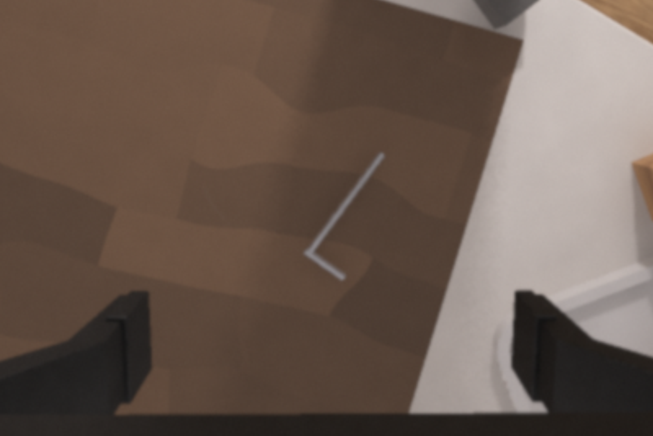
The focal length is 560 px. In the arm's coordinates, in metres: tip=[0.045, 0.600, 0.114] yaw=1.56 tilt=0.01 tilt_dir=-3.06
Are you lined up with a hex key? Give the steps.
Hex key: pixel (337, 216)
Going straight down, the gripper lands at: (333, 202)
Gap right in the image ≈ 0.002 m
Gap up in the image ≈ -0.008 m
Image right, in the arm's axes = (cos(yaw), sin(yaw)) = (cos(1.56), sin(1.56)) = (0.011, 1.000)
Image up, in the arm's axes = (-sin(yaw), cos(yaw)) = (-1.000, 0.011)
Move = gap right × image right + gap up × image up = 0.002 × (0.011, 1.000) + (-0.008) × (-1.000, 0.011) = (0.008, 0.002) m
New position = tip + move = (0.045, 0.600) + (0.008, 0.002) = (0.053, 0.602) m
Distance to move = √(0.008² + 0.002²) = 0.008 m
Lined up (within 0.02 m)? 0.008 < 0.02, so yes
